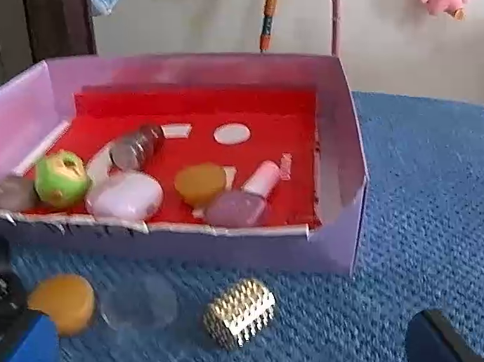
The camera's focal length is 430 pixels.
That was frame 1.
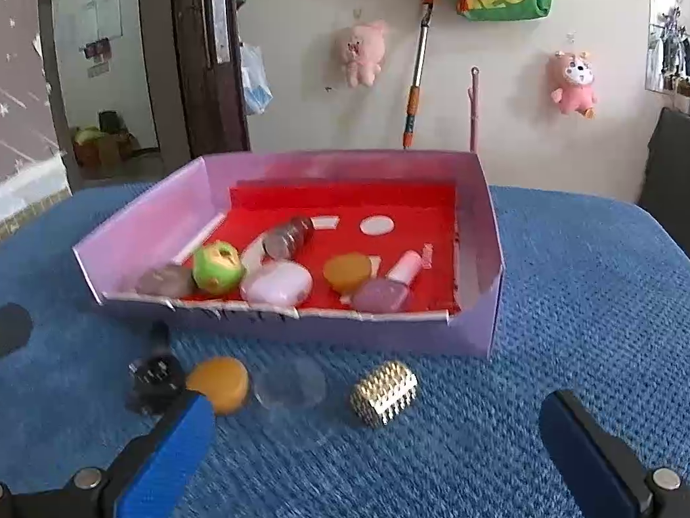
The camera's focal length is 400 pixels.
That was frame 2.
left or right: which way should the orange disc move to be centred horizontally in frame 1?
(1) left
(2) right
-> 2
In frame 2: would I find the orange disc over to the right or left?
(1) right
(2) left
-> 2
